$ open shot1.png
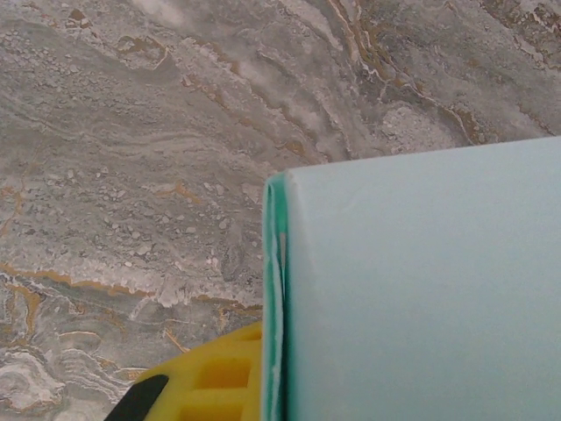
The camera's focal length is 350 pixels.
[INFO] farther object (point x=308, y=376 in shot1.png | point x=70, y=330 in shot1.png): point x=70, y=330 in shot1.png
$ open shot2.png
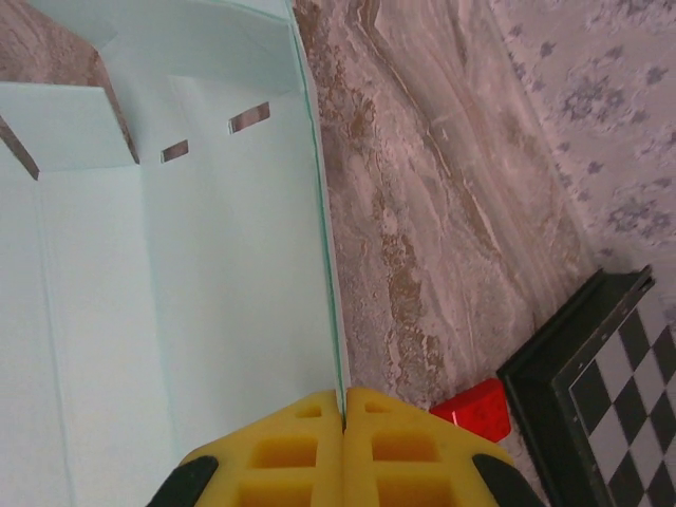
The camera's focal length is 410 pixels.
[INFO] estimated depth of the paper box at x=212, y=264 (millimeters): 148
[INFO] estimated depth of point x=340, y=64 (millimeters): 261
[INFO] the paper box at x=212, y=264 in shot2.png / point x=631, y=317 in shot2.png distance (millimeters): 343
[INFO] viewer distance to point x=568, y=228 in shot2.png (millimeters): 374
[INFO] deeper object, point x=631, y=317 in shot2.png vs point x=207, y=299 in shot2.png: point x=631, y=317 in shot2.png
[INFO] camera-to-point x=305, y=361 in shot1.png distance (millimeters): 67
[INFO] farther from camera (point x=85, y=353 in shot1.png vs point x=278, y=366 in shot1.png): point x=85, y=353 in shot1.png
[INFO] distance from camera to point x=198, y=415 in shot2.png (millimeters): 151
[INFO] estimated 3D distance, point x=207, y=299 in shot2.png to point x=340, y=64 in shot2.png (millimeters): 184
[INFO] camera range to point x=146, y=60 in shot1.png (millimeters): 163
